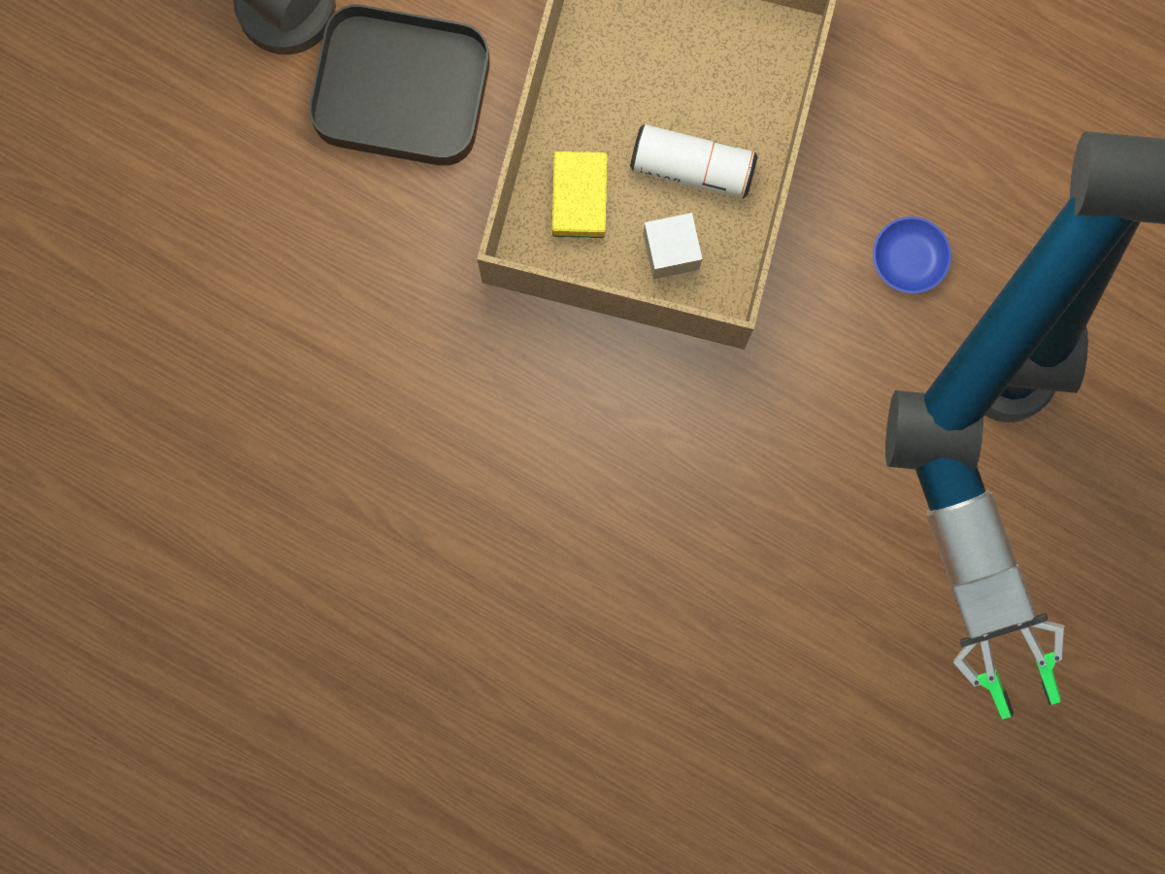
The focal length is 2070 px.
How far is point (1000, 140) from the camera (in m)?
2.322
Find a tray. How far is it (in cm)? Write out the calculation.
Position in the image: (399, 84)
Edge pixels: (316, 69), (482, 100)
Apparent size = sqrt((482 - 316)**2 + (100 - 69)**2) = 169 px
Actual size ~ 19.0 cm
Depth = focal length * actual size / apparent size = 2070 * 19.0 / 169 = 232.7 cm
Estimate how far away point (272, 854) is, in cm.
221.3
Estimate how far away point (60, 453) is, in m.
2.271
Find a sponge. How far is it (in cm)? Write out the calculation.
Position in the image: (580, 194)
Edge pixels: (578, 236), (580, 151)
Apparent size = sqrt((580 - 578)**2 + (236 - 151)**2) = 85 px
Actual size ~ 9.5 cm
Depth = focal length * actual size / apparent size = 2070 * 9.5 / 85 = 231.4 cm
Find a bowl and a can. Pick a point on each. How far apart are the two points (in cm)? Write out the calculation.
Bowl: pixel (912, 254), depth ~ 229.9 cm
Can: pixel (693, 161), depth ~ 226.1 cm
Offset across the image ~ 26.4 cm
Depth offset = 229.9 - 226.1 = 3.8 cm
Total distance = sqrt(offset across the image**2 + depth offset**2) = sqrt(26.4**2 + 3.8**2) = 26.7 cm
